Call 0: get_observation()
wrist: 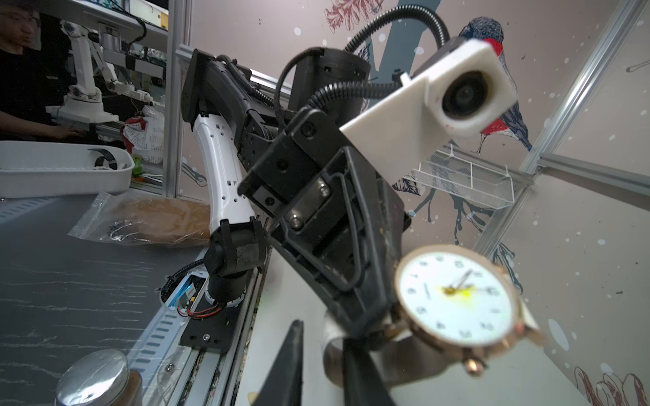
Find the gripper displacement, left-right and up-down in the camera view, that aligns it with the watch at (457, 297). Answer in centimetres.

3.6 right and 3.9 up

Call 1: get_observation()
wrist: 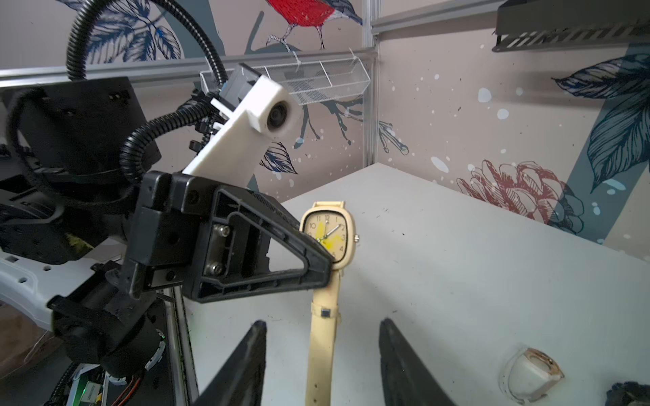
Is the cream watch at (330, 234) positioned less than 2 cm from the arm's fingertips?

no

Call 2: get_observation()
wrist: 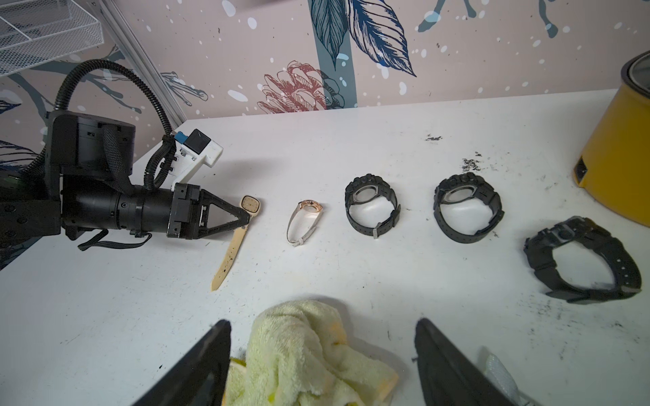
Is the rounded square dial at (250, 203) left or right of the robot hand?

left

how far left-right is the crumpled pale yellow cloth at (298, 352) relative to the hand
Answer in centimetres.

1.8 left

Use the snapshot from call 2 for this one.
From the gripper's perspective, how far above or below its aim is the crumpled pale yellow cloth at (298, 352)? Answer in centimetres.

7.7 down

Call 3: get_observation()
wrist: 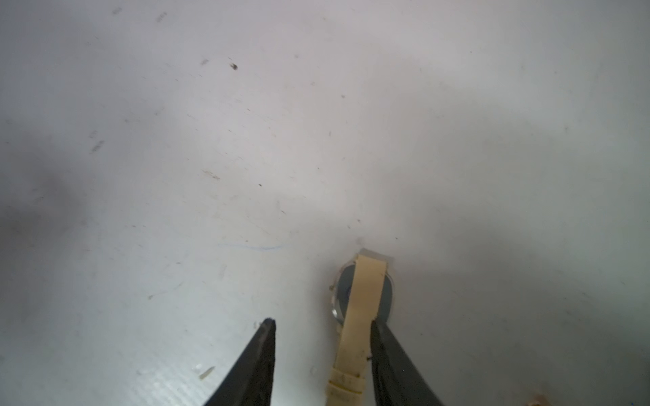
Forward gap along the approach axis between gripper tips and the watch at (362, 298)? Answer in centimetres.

2.4

